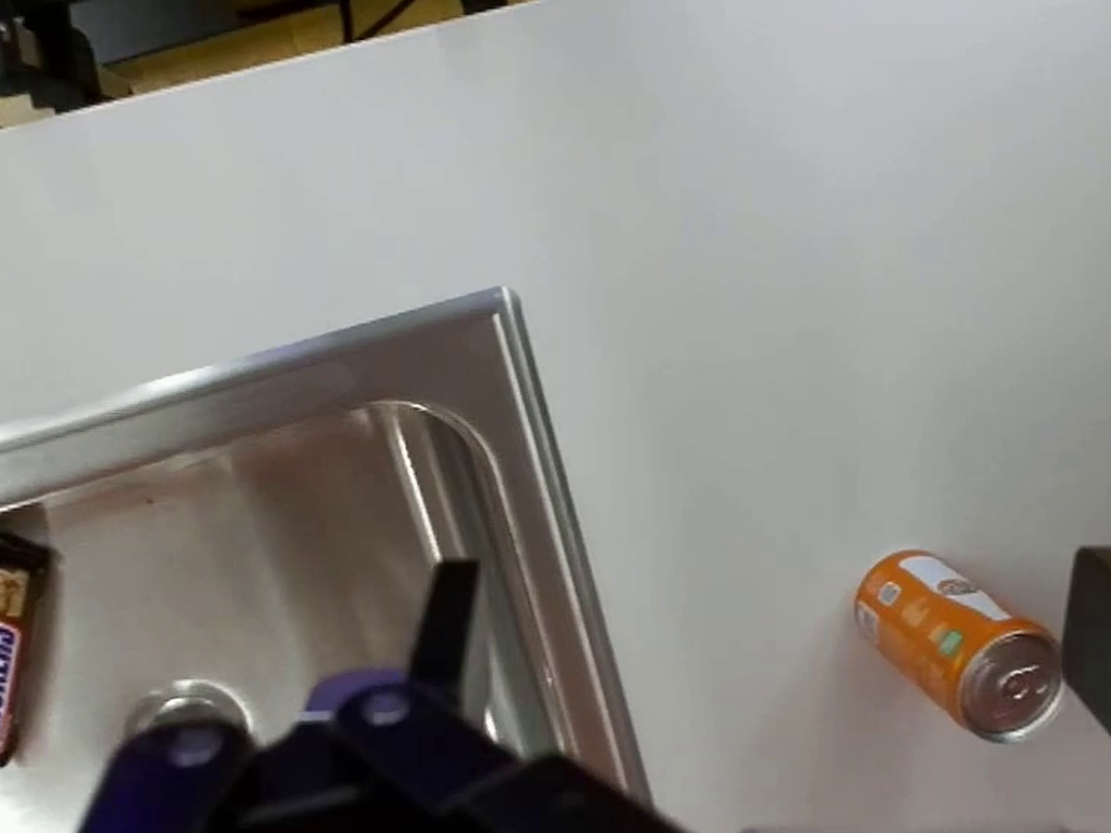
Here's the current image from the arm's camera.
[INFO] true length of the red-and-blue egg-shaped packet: not found
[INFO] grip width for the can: 54 mm
